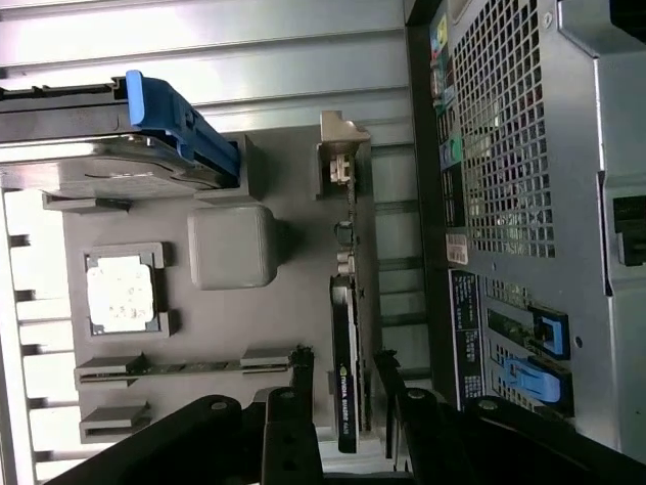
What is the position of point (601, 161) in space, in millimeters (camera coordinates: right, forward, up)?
(78, 113, 23)

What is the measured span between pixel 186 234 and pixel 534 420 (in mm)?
240

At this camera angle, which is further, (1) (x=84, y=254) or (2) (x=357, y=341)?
(1) (x=84, y=254)

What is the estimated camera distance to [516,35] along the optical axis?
15.4cm

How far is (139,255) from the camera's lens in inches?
10.53

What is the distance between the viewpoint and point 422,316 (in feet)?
0.923

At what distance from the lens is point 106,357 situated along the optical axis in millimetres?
277

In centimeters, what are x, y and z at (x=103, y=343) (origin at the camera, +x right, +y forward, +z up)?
(-15.3, 27.7, -7.0)

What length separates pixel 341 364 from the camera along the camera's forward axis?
0.205 metres

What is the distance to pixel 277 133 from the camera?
28.1cm

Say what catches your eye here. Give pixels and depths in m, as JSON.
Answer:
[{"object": "grey parts tray", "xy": [290, 189], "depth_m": 0.281}, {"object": "case wall", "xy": [506, 148], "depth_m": 0.173}, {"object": "gpu", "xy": [349, 354], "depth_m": 0.204}]

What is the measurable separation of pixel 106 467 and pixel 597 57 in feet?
0.508

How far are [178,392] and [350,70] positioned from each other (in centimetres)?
25.6

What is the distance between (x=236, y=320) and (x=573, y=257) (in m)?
0.213

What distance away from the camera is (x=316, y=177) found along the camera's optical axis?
0.799ft

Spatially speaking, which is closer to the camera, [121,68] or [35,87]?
[35,87]

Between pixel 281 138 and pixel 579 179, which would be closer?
pixel 579 179

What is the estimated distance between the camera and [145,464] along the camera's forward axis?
0.250 feet
